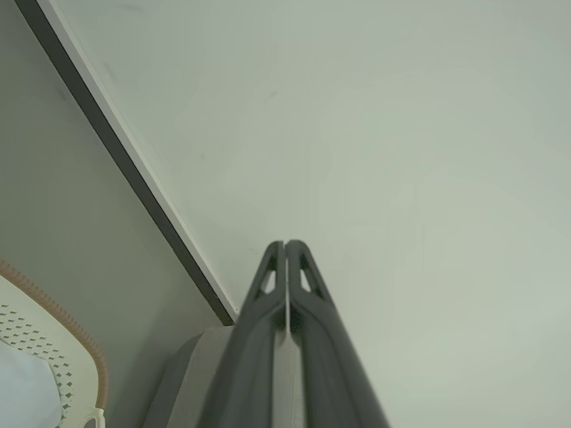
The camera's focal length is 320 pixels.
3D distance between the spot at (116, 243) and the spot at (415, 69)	676 mm
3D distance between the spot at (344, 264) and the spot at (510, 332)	559 mm
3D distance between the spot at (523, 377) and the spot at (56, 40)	1574 mm
